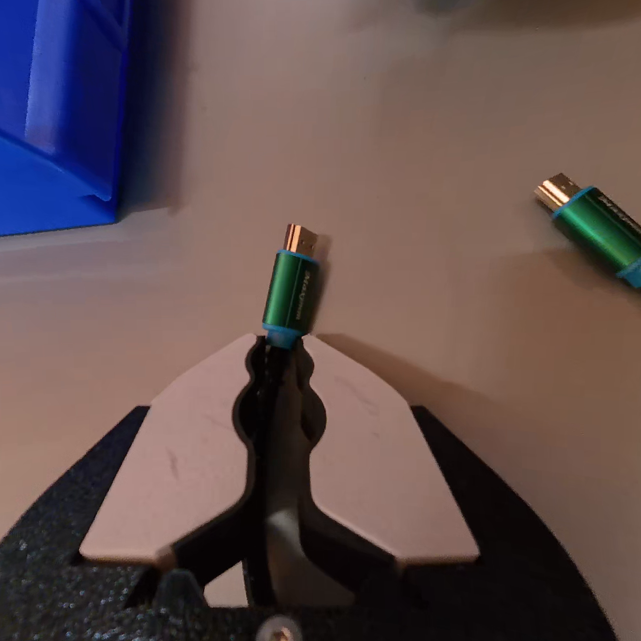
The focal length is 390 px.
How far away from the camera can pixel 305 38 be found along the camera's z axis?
0.178 m

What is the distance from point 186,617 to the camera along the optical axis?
0.146 feet

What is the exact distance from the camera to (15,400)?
16.2cm

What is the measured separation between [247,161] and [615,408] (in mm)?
158

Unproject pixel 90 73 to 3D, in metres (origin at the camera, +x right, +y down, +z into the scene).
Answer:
(-0.081, -0.084, 0.141)

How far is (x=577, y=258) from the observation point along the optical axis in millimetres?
139

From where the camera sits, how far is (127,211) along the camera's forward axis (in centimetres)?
17.4

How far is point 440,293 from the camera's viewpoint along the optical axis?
0.143 metres

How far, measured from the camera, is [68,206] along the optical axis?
6.04 inches

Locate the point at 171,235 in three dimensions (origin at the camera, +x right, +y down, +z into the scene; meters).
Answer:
(-0.065, -0.035, 0.168)

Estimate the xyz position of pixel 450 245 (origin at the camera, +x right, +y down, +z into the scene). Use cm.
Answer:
(4.4, -2.5, 14.7)

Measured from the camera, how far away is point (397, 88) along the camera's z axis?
0.543ft

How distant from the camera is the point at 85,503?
0.204 ft
